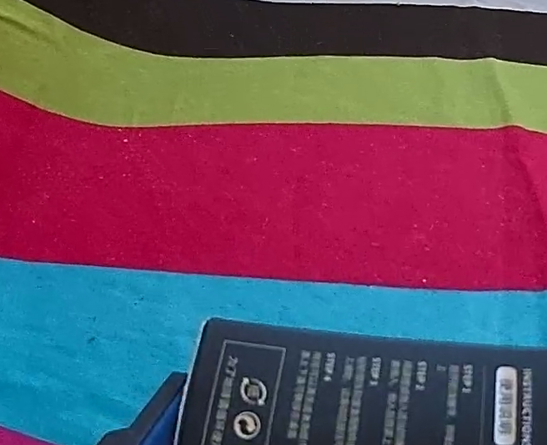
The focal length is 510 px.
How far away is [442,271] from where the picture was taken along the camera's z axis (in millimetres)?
146

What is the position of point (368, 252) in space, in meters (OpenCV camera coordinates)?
(0.029, 0.009, 0.156)

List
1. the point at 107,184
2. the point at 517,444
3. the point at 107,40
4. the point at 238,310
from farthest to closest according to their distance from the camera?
the point at 107,40 → the point at 107,184 → the point at 238,310 → the point at 517,444

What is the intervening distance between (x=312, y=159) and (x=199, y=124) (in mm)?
53

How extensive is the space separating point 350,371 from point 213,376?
28mm

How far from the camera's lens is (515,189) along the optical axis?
155 millimetres

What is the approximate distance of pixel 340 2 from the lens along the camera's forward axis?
23.6 cm

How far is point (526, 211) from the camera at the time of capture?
14.9cm

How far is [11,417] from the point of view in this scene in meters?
0.152

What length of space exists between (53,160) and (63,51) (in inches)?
2.06

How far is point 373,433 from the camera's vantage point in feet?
0.290

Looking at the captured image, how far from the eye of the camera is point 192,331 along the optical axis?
15.4 cm

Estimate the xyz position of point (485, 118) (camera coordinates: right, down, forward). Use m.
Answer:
(0.077, -0.039, 0.175)

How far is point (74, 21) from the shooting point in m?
0.220

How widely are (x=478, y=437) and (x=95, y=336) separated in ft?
0.411

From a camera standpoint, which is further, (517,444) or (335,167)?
(335,167)

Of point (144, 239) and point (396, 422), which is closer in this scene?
point (396, 422)

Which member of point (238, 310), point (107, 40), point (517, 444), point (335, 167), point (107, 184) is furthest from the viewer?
point (107, 40)

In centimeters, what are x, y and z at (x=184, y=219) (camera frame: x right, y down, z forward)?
(-3.2, -0.1, 18.0)

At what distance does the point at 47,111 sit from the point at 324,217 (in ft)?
0.450

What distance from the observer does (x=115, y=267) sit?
17.5cm

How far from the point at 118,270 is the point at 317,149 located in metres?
0.083

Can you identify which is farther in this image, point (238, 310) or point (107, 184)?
point (107, 184)
